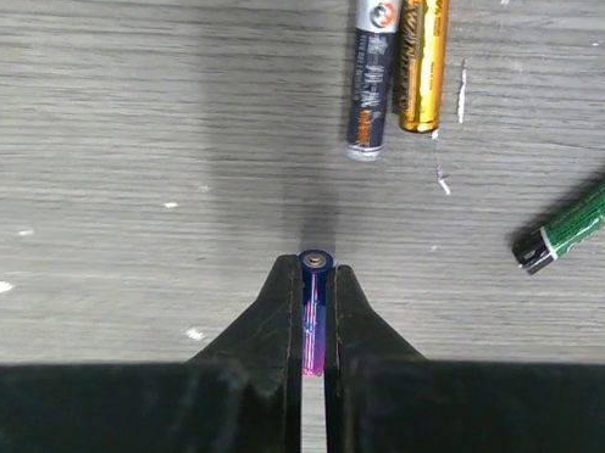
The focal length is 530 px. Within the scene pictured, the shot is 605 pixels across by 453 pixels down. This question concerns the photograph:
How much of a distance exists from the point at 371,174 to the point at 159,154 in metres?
0.058

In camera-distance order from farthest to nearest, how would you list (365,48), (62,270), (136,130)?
(62,270) → (136,130) → (365,48)

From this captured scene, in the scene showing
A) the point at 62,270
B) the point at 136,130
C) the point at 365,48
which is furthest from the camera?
the point at 62,270

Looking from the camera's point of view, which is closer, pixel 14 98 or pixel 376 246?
pixel 14 98

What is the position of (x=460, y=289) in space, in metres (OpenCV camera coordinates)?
(0.051, 0.020, 0.169)

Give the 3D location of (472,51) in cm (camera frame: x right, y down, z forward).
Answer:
(4.2, -4.3, 12.7)

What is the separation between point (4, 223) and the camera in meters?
0.157

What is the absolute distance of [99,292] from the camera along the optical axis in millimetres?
171

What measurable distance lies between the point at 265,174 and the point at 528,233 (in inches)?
3.20

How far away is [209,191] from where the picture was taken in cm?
15.1

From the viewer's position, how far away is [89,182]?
0.149 meters

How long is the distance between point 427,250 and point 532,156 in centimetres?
4.1

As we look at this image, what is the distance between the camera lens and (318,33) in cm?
12.6

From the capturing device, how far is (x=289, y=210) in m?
0.153

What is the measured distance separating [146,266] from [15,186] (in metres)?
0.043

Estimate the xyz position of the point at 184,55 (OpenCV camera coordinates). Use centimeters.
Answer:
(-2.9, -4.2, 12.9)

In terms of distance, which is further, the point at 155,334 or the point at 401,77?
the point at 155,334

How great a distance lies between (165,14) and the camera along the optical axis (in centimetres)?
12.4

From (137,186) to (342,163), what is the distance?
0.058 metres

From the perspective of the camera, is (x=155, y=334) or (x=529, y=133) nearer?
(x=529, y=133)

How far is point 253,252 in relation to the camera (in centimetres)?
16.2

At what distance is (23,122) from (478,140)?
12.0 cm

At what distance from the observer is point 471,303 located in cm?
17.3
